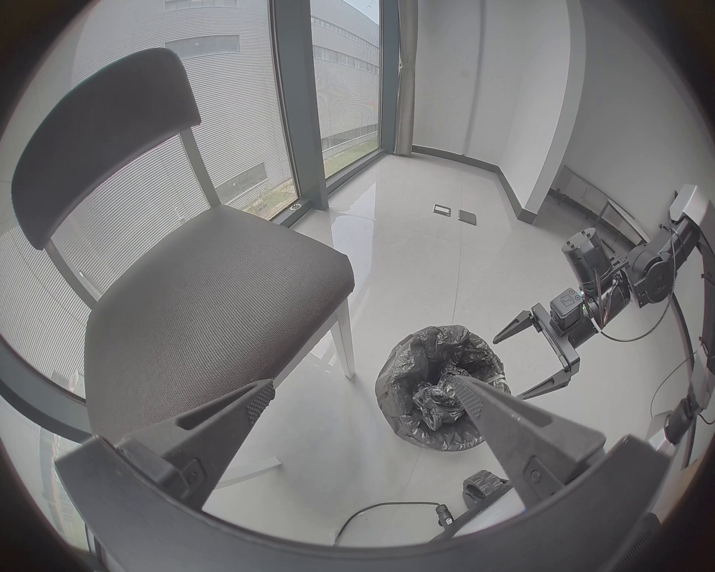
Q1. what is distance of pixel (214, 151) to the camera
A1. 21.2 inches

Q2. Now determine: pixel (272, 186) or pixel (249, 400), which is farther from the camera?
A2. pixel (272, 186)

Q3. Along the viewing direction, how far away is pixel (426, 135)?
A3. 73.6 inches

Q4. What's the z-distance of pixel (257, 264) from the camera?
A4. 7.6 inches

